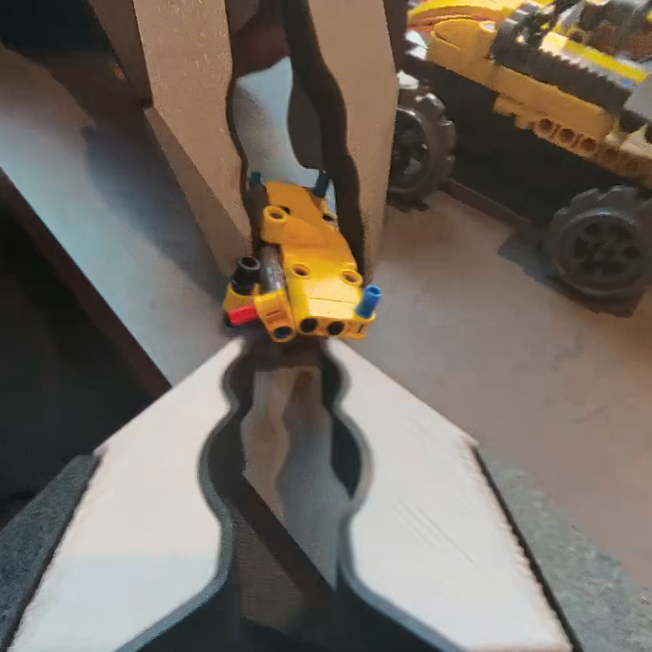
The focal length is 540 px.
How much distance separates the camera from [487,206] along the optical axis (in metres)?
0.234

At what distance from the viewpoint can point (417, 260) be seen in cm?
20.8

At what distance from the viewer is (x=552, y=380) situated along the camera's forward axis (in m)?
0.182

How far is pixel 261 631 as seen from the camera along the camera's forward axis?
0.450 ft

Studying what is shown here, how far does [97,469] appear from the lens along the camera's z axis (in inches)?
3.39

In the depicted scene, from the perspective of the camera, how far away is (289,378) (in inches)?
6.59

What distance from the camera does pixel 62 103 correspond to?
0.240 m

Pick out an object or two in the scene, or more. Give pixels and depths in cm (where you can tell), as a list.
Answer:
- bare table (623,486): 16.0 cm
- big yellow toy truck (623,91)

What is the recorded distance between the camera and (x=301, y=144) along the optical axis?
0.218 metres
